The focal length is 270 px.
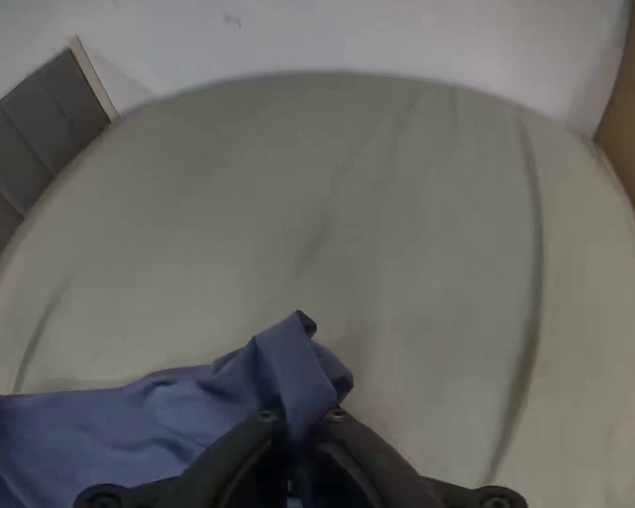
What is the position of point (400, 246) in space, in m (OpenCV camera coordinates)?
(0.073, -0.008, 0.227)

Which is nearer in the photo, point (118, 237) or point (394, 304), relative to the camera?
point (394, 304)

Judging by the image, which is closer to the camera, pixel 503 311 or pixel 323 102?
pixel 503 311

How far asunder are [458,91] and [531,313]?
1.632ft

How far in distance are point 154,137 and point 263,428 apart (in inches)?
22.51

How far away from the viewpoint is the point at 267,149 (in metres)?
0.34

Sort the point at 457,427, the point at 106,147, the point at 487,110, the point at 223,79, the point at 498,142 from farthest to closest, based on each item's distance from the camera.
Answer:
the point at 223,79 → the point at 106,147 → the point at 487,110 → the point at 498,142 → the point at 457,427

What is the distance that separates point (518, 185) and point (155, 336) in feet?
1.41

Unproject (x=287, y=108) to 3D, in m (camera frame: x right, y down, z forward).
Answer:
(-0.048, -0.251, 0.417)

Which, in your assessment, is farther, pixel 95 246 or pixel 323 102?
pixel 323 102

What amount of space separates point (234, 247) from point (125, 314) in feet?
0.43

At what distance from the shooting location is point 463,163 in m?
0.29

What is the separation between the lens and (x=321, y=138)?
341 millimetres

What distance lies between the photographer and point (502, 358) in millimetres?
161

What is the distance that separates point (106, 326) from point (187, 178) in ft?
0.70

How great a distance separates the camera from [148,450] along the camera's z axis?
0.441ft

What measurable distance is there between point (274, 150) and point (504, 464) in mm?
401

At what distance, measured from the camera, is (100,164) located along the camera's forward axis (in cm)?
44.9

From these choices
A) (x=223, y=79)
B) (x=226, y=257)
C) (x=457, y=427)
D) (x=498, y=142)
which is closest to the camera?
(x=457, y=427)

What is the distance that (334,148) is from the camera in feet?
1.06

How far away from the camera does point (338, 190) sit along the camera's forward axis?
10.82 inches

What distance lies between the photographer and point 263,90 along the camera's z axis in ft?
1.64

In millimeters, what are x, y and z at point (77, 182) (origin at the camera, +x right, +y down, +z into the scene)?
(-538, -187, 431)
